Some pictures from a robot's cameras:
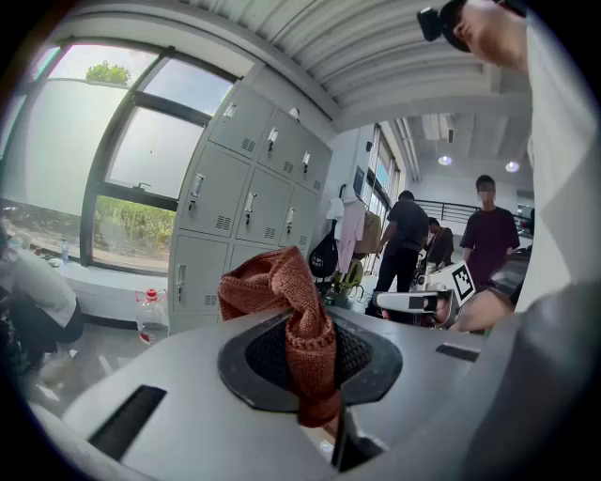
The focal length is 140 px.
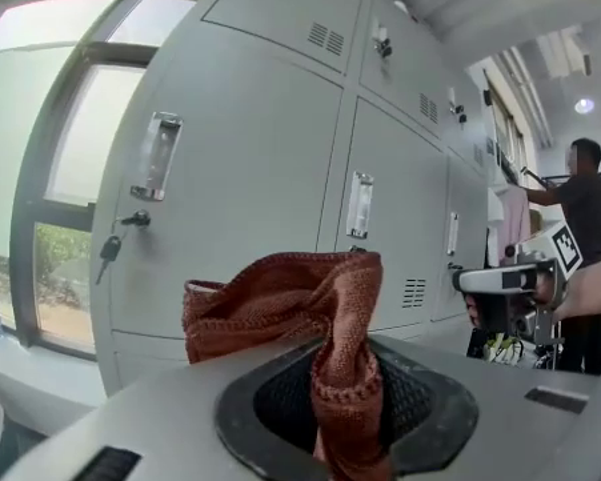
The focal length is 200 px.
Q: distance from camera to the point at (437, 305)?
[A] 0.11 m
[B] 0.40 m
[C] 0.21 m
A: B
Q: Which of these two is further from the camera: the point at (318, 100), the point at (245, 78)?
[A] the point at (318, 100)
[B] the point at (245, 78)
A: A
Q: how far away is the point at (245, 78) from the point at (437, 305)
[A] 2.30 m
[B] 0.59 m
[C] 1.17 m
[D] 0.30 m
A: B
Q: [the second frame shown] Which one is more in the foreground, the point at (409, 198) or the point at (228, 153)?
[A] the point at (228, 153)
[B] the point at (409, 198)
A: A
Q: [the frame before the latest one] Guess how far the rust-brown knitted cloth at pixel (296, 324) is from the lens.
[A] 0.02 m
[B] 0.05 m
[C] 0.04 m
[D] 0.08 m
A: D
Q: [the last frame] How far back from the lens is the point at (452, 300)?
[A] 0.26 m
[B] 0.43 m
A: B
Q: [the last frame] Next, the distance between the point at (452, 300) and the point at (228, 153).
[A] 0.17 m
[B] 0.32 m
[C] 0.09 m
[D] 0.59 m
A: D
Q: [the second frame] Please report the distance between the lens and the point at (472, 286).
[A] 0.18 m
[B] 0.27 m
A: A
